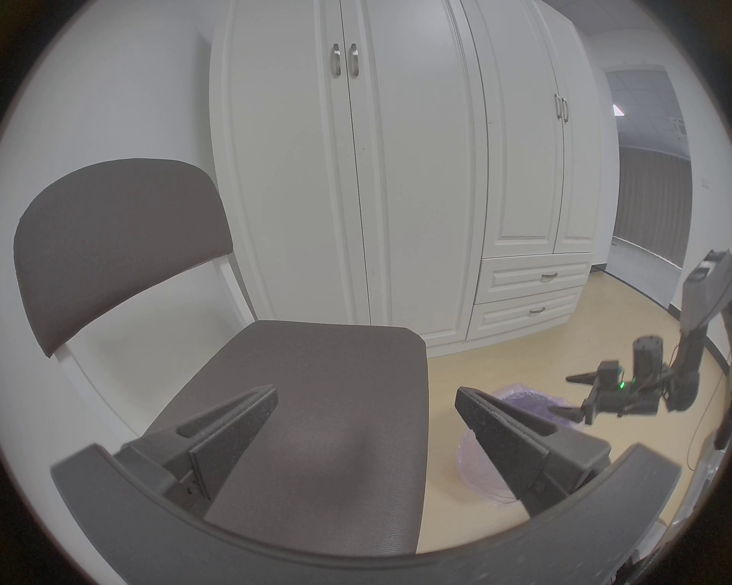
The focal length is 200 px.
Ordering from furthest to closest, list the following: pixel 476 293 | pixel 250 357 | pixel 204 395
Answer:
1. pixel 476 293
2. pixel 250 357
3. pixel 204 395

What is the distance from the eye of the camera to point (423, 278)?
2.077 feet

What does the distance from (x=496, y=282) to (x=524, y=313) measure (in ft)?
0.935

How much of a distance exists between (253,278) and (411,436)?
59.9 cm

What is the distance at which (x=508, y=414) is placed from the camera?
0.180ft

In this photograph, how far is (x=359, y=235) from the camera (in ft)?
1.808

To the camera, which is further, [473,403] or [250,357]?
[250,357]

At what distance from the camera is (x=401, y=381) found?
239 mm

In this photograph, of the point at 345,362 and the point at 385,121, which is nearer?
the point at 345,362

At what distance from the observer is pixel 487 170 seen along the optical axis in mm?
481

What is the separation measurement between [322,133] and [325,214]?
0.711 ft

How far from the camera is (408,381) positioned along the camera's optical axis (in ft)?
0.788

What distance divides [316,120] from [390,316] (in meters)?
0.635

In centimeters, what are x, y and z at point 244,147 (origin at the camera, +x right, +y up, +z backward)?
(-32.2, 39.0, -40.2)

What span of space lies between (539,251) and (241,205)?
3.467 ft

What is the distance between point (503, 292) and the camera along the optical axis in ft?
2.247

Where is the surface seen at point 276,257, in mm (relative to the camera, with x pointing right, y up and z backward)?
(-264, 109, -555)

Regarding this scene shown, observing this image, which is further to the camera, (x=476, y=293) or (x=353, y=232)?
(x=476, y=293)

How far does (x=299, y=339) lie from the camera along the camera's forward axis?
0.336 m

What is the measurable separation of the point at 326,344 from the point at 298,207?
383mm

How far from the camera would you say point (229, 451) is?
0.051 meters

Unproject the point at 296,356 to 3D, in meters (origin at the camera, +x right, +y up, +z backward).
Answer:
(-0.110, -0.100, -0.296)

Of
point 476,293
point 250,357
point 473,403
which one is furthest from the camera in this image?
point 476,293
